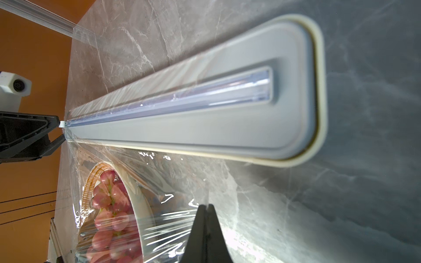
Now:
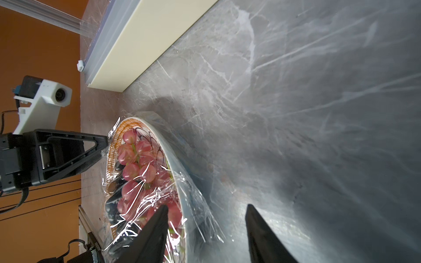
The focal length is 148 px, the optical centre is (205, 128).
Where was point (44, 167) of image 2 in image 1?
moved
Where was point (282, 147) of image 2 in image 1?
out of view
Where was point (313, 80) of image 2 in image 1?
out of view
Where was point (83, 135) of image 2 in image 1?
moved
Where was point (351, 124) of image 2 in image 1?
out of view
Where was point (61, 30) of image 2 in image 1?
[53, 33]
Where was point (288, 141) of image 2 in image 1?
out of view
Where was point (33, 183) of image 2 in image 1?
moved
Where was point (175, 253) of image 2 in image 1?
out of view
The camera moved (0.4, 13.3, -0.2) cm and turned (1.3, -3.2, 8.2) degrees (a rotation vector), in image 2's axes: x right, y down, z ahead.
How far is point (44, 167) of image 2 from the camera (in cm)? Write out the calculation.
In image 1: it moved, so can't triangulate
Depth by eye: about 18.5 cm
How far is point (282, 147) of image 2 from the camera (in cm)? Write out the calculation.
In image 1: out of view, so can't triangulate
Depth by eye: about 10.8 cm
